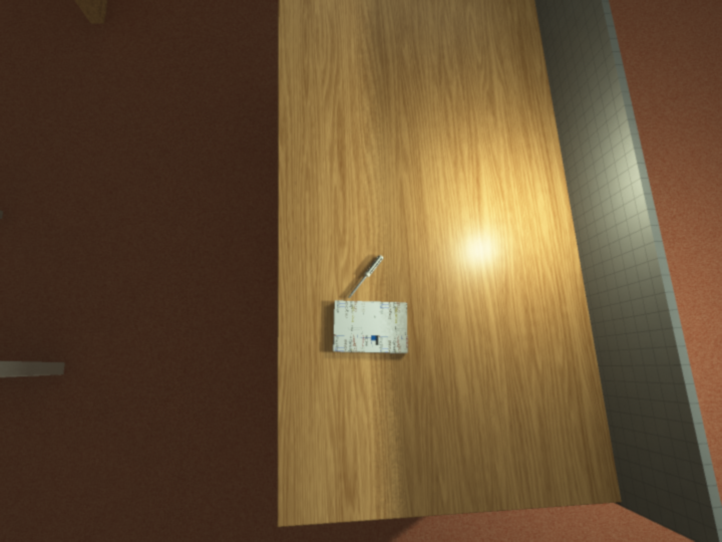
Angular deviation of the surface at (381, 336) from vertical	90 deg
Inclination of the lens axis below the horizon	76 deg
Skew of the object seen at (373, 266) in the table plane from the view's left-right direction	53 deg
